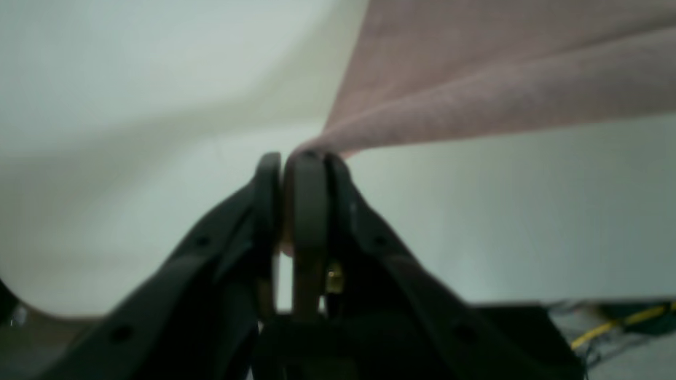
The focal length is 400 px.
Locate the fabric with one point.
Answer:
[326, 145]

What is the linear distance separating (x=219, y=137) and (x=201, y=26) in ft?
0.189

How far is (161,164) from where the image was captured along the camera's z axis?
0.737 feet

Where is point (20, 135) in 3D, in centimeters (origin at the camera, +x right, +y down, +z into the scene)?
(-20.1, -3.5, 23.1)

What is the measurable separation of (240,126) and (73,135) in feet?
0.356

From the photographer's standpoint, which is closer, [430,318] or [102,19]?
[430,318]

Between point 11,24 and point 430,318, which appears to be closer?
point 430,318

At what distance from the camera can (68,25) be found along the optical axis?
0.687 feet

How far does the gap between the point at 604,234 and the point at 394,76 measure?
0.128 metres

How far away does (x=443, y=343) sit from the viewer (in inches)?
2.42

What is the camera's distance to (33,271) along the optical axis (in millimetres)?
256

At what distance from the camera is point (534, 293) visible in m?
0.218

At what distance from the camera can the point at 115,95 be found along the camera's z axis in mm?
217

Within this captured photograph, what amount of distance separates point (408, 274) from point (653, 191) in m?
0.178

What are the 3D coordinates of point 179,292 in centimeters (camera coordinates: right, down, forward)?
(-2.8, 1.8, 6.6)

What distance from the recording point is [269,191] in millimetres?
97

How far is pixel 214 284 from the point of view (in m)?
0.075
